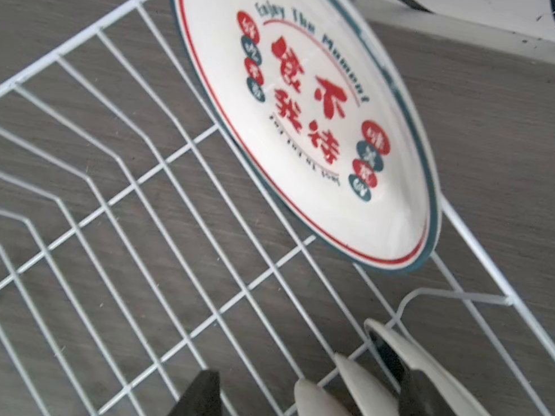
the lettered plate near 294,67 lateral offset relative to the gripper: 1.4 cm left
the lettered plate near 294,67 forward offset from the gripper tips along the gripper's pointing direction: 13.1 cm
Wrist camera up/down from the tool axis toward the lettered plate near 294,67: up
